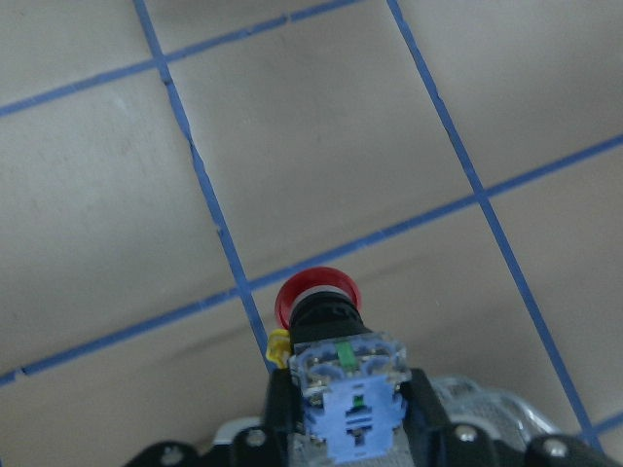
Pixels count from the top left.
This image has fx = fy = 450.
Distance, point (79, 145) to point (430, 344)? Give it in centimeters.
roughly 36.9 cm
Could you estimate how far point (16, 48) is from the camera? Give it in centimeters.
roughly 43.3 cm
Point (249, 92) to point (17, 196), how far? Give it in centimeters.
roughly 23.2 cm
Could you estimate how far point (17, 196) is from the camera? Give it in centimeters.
roughly 40.8 cm
